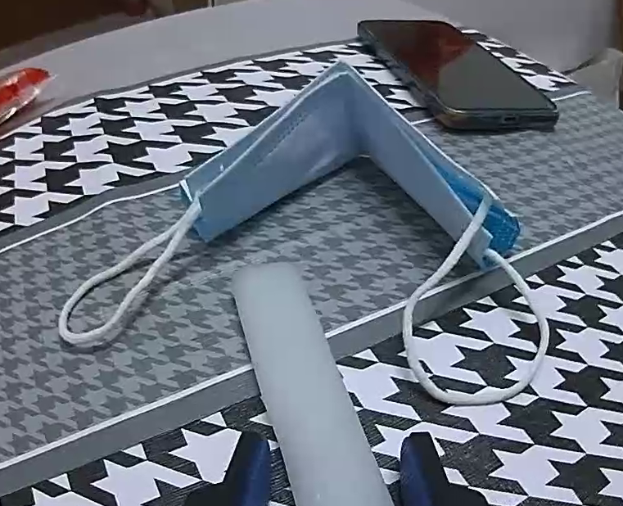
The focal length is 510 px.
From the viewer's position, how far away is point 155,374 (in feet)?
0.48

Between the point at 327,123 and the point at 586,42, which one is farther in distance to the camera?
the point at 586,42

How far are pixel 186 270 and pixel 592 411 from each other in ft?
0.48

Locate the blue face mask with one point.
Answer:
[330, 147]

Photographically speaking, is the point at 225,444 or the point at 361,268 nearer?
the point at 225,444

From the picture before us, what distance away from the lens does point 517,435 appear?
0.422 ft

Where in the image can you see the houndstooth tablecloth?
[618, 337]

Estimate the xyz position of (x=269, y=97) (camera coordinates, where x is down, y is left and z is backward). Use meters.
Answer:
(-0.090, 0.024, -0.283)

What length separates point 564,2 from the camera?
1.56 m

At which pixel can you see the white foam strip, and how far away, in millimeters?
(309, 417), 124 millimeters

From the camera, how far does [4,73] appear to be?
372 millimetres

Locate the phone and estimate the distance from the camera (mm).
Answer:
[456, 76], 282 mm

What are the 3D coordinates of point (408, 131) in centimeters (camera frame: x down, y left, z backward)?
(-4.4, -3.4, -17.5)

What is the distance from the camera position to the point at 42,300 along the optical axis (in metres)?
0.17

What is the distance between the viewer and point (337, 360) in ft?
0.49

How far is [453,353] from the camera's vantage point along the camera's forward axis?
0.15 metres

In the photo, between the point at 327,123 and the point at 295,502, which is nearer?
the point at 295,502

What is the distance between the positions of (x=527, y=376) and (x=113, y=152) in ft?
0.71

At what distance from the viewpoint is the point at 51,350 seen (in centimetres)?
15.3

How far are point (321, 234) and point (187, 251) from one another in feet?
0.17

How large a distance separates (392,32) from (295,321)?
272 mm
